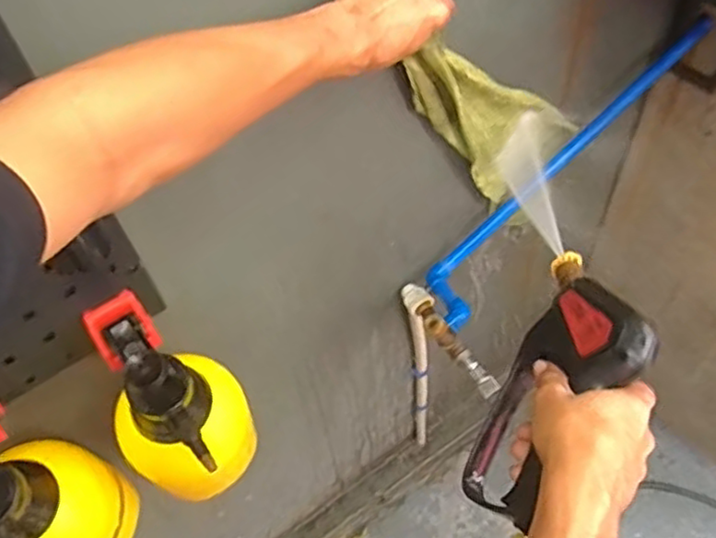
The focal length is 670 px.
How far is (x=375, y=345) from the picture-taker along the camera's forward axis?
1085 mm

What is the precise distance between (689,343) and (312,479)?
0.774 meters

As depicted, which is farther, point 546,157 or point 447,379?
point 447,379

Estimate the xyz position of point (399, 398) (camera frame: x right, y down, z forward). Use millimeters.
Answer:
(80, 250, 1301)

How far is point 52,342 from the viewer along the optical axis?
622 mm

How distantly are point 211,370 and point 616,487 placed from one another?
40.9 centimetres

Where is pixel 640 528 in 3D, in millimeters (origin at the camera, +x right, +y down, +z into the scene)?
(618, 567, 1468)

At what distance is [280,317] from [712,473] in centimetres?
112.3

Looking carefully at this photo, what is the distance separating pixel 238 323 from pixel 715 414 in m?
1.032

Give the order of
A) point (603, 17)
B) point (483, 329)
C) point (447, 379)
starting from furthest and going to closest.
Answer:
1. point (447, 379)
2. point (483, 329)
3. point (603, 17)

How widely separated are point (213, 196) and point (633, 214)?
2.816ft

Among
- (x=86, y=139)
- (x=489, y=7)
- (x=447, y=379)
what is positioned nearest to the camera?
(x=86, y=139)

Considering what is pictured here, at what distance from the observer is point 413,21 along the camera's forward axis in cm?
54.4

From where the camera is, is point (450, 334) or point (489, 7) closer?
point (489, 7)

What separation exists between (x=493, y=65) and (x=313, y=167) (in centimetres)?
28.9

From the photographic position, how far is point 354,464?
1.412 m

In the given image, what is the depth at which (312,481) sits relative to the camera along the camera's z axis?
1.340 meters

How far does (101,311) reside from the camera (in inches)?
24.71

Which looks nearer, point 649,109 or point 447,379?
point 649,109

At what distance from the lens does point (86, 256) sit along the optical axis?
0.479m

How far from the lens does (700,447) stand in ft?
4.779

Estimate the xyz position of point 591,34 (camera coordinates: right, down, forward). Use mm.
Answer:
(305, -306, 884)

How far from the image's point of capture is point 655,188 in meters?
1.152
